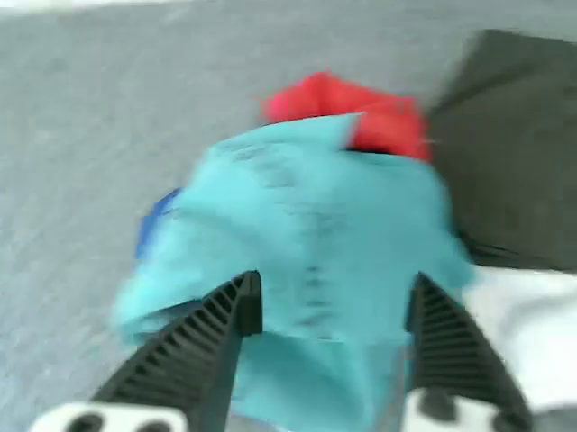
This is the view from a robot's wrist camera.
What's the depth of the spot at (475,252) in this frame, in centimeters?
26.7
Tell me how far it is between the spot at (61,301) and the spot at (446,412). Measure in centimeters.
30.6
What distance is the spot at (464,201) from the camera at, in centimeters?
27.0
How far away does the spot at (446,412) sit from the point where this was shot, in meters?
0.072
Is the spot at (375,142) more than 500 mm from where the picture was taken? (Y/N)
N
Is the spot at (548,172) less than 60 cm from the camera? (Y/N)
Y
